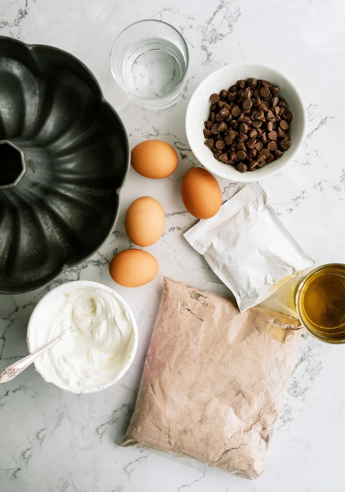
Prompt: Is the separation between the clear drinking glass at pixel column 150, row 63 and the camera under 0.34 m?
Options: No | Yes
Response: No

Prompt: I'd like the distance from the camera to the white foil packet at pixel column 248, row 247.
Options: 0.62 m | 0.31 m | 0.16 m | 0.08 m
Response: 0.62 m

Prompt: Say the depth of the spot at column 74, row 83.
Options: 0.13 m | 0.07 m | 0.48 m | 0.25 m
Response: 0.48 m

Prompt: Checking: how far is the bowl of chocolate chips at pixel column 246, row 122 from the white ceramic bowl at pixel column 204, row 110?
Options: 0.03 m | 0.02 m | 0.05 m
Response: 0.05 m

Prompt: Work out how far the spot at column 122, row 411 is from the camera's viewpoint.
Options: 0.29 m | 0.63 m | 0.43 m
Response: 0.63 m

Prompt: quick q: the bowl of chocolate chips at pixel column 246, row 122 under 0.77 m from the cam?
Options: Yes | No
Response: Yes

